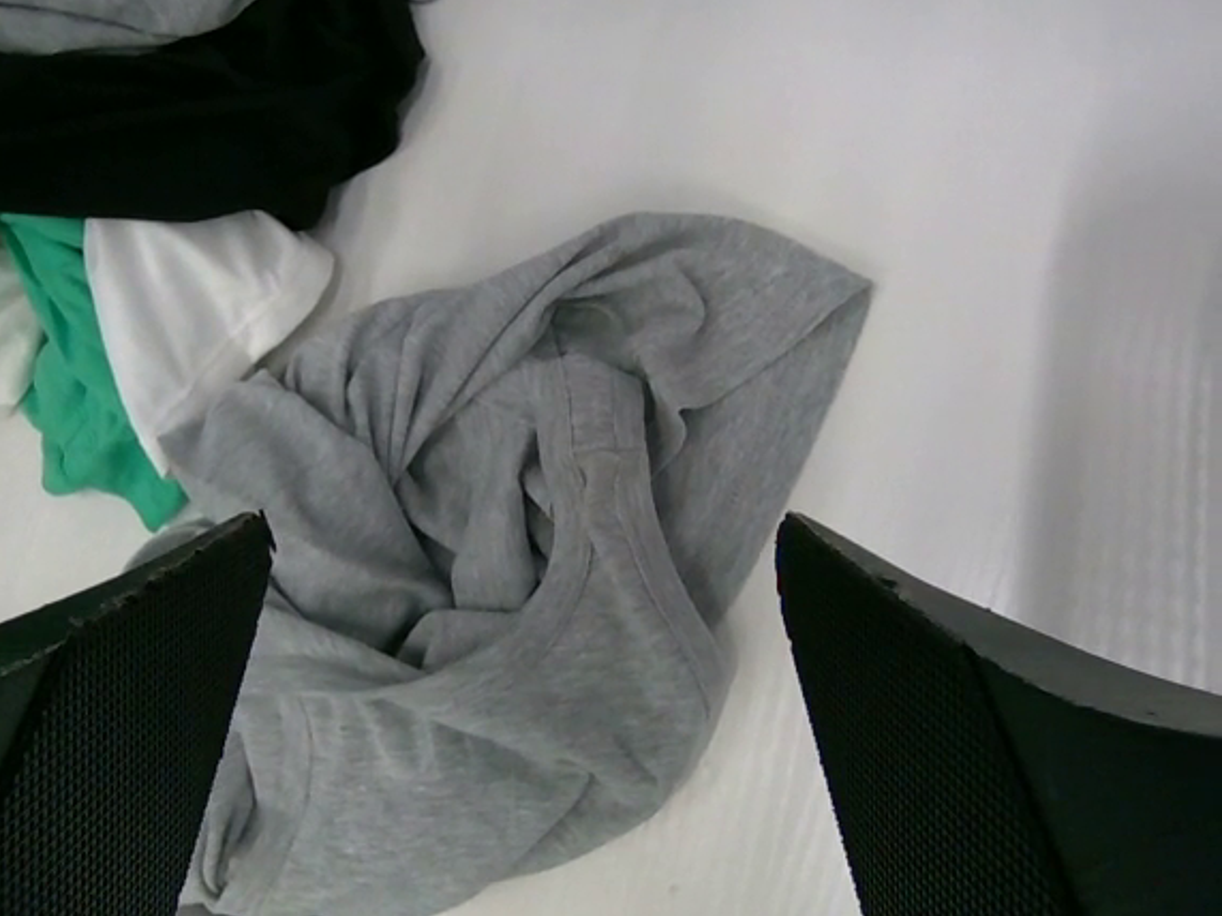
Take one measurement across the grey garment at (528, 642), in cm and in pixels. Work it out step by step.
Real size ≈ 21.9 cm
Edges: (511, 270), (539, 869)
Apparent size = √((539 - 511)² + (869 - 270)²) = 600 px
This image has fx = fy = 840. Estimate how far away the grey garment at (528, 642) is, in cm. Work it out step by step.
Depth = focal length · real size / apparent size = 840 · 21.9 / 600 = 30.7 cm
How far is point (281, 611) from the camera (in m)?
0.296
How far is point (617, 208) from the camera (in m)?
0.351
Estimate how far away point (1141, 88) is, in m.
0.296
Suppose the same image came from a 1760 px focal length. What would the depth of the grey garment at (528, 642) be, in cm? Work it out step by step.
Depth = focal length · real size / apparent size = 1760 · 21.9 / 600 = 64.2 cm
